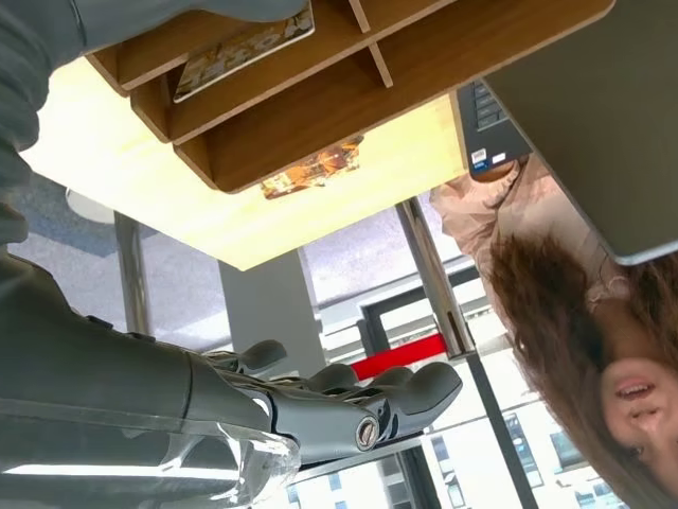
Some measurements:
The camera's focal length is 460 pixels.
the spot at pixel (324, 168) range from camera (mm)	471
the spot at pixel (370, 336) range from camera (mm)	3167
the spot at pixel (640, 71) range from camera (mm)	219
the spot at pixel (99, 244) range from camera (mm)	1740
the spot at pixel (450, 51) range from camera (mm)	212
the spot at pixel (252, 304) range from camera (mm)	987
